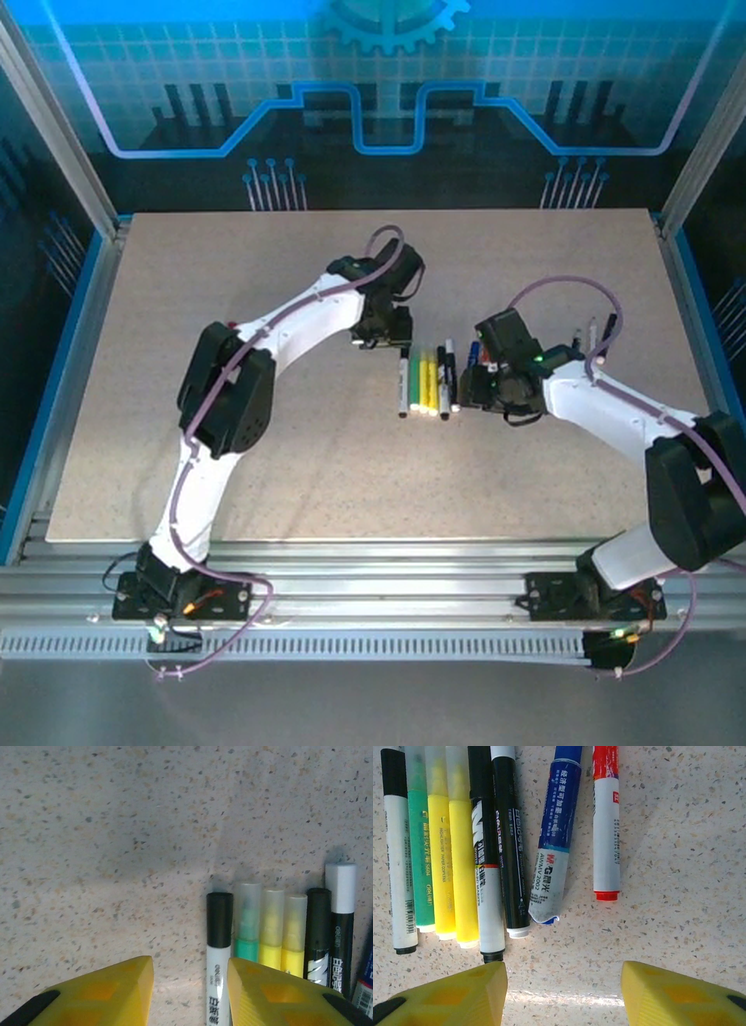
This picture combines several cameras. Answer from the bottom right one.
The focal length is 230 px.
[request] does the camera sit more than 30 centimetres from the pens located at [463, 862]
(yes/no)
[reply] no
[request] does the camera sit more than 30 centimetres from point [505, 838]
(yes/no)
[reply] no
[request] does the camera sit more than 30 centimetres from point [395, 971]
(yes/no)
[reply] no
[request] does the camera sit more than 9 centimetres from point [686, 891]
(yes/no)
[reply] yes
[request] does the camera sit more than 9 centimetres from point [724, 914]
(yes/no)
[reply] yes
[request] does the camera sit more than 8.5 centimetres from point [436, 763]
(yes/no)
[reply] yes
